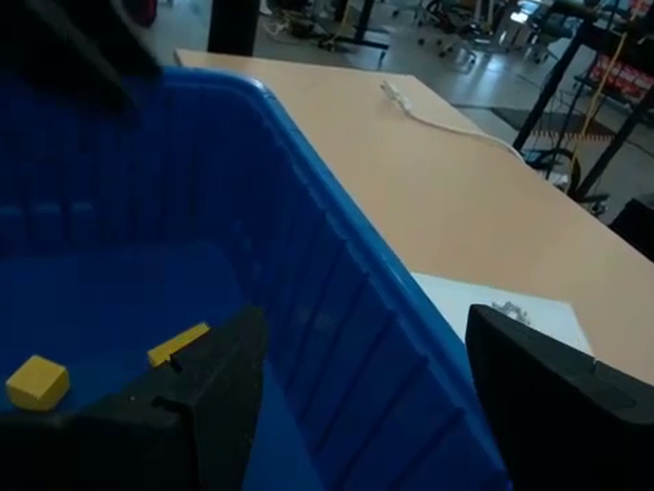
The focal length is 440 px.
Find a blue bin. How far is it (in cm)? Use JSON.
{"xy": [89, 227], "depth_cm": 46.9}
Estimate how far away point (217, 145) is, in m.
0.465
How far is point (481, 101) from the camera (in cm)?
365.4
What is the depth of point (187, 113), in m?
0.433
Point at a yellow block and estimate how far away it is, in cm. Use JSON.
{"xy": [37, 386], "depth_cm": 33.8}
